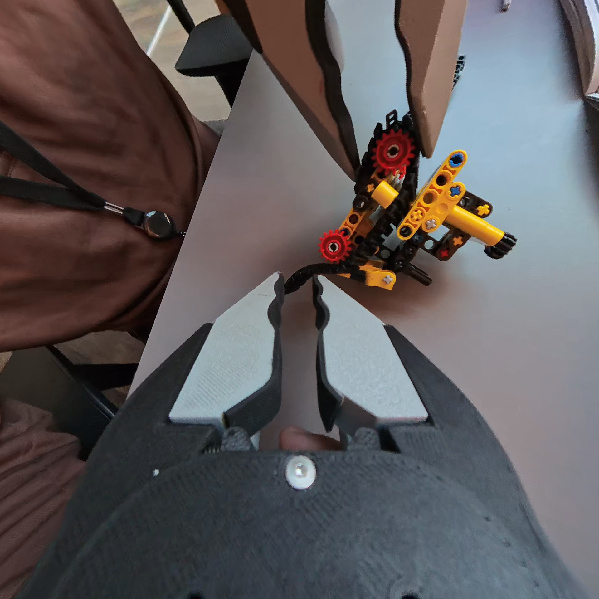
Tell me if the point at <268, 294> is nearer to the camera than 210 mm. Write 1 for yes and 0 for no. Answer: 1
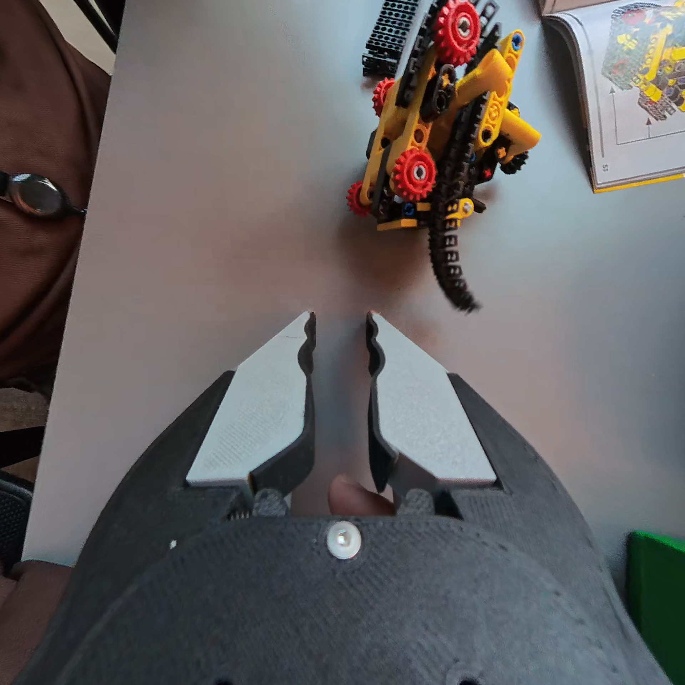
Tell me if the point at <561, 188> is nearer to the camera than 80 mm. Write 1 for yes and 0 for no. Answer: 0
